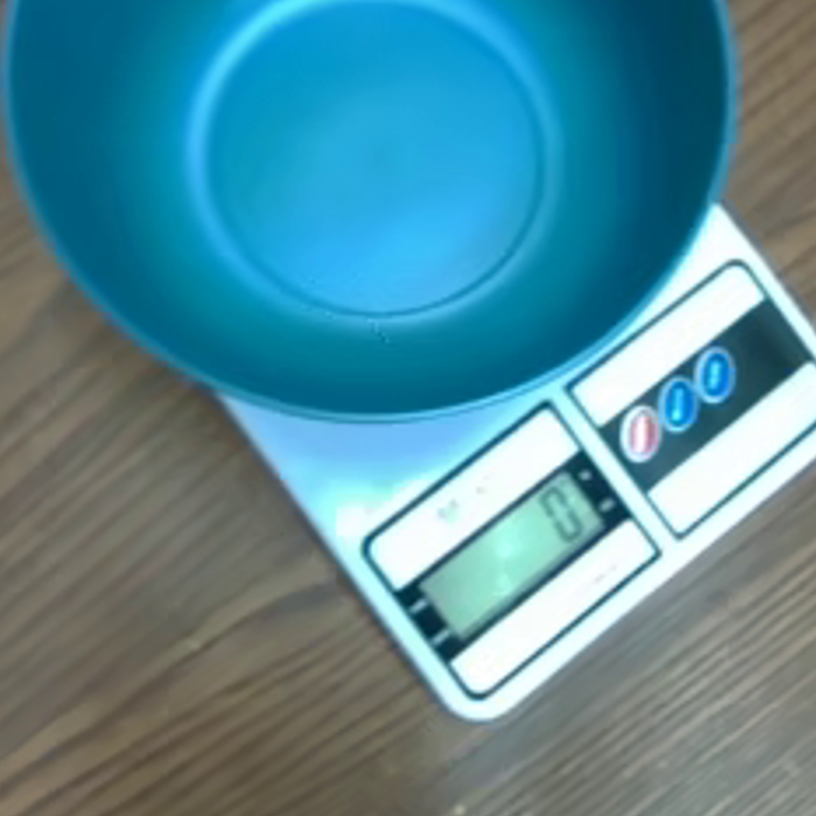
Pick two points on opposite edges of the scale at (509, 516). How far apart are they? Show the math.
Physical size ~ 15.2 cm
Opposite edges: (346, 570), (767, 267)
Apparent size = sqrt((767 - 346)**2 + (570 - 267)**2) = 519 px
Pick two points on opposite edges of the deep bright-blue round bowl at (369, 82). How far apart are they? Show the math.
Physical size ~ 16.5 cm
Opposite edges: (5, 80), (733, 80)
Apparent size = 733 - 5 = 728 px
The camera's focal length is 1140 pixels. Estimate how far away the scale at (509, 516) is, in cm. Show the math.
Depth = focal length * physical size / apparent size = 1140 * 15.2 / 519 = 33.4 cm
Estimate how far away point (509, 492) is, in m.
0.321
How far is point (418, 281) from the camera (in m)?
0.319
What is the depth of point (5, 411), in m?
0.332
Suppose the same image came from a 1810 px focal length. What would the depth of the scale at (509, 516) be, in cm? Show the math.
Depth = focal length * physical size / apparent size = 1810 * 15.2 / 519 = 53.0 cm
